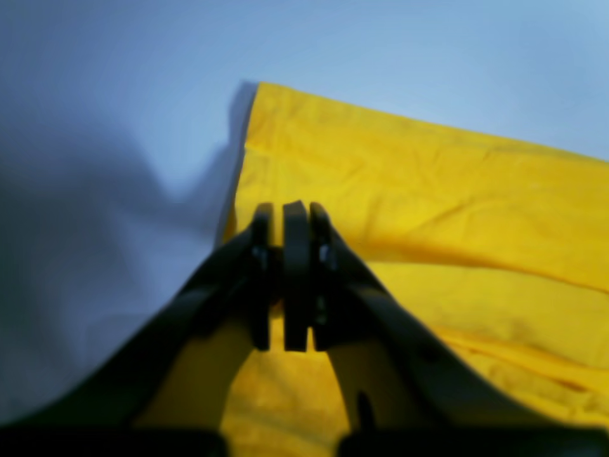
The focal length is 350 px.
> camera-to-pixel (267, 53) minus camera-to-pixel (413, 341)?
Roughly 0.158 metres farther from the camera.
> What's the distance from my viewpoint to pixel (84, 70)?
Maybe 0.222 metres.
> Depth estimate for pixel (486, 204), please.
Its depth is about 0.218 metres.
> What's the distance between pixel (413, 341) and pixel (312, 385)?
0.162 metres
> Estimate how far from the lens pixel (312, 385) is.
Roughly 0.208 metres.
